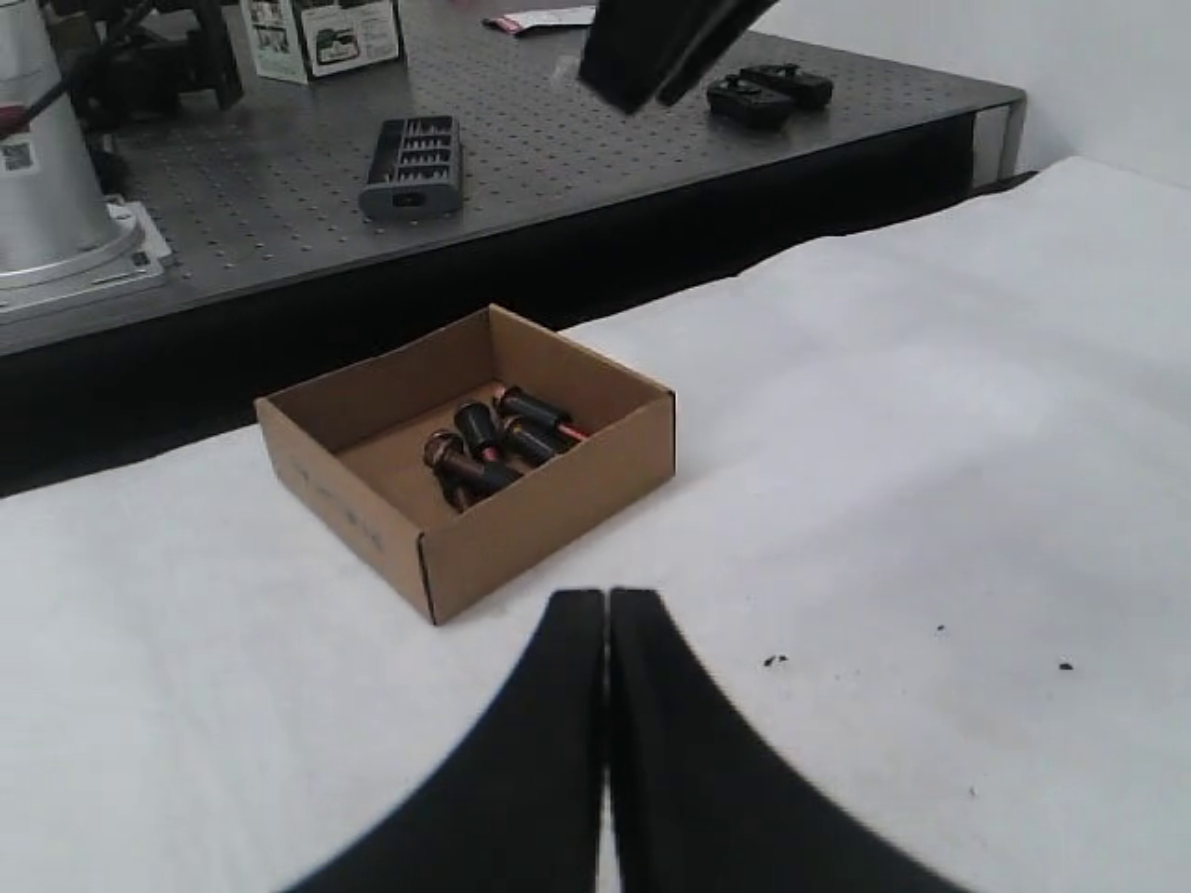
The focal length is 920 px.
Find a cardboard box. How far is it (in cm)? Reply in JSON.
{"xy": [345, 432], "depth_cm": 48.5}
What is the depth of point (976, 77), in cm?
87.1
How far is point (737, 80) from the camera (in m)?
0.817
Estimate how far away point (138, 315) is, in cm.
51.8
